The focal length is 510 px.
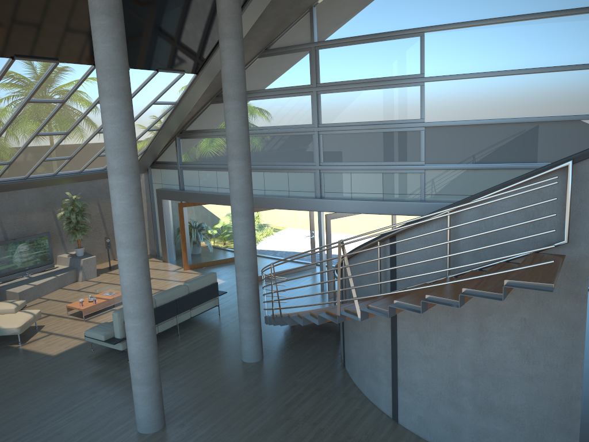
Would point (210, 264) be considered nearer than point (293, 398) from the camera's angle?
No

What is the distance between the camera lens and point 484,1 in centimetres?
967

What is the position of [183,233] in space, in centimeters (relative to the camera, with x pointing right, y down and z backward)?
(-317, 37, -1462)

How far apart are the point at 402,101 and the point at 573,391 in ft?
23.0

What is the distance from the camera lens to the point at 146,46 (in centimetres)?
958

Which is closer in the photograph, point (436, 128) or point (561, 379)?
point (561, 379)

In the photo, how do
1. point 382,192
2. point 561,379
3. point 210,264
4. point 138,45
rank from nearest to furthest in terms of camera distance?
1. point 561,379
2. point 138,45
3. point 382,192
4. point 210,264

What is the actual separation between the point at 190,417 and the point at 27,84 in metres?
6.34

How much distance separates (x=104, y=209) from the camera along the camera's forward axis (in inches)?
630

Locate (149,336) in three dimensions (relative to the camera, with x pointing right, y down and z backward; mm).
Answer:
(-1887, 1512, -6652)

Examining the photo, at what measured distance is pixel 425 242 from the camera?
593cm

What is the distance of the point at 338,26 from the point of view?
11063 mm

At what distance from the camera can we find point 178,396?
25.5ft

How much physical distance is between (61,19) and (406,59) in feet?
21.2

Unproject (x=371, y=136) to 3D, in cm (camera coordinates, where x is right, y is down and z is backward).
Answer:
(169, -185, -1113)

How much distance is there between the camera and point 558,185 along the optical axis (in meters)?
4.85

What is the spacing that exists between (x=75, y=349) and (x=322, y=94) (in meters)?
7.39

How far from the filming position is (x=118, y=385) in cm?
817

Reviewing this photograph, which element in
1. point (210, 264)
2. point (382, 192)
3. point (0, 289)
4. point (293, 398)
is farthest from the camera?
point (210, 264)

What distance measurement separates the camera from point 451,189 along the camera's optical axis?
1054cm

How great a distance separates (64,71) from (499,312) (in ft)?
26.7

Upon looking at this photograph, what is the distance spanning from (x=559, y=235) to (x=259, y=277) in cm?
926

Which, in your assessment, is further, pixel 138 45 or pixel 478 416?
pixel 138 45
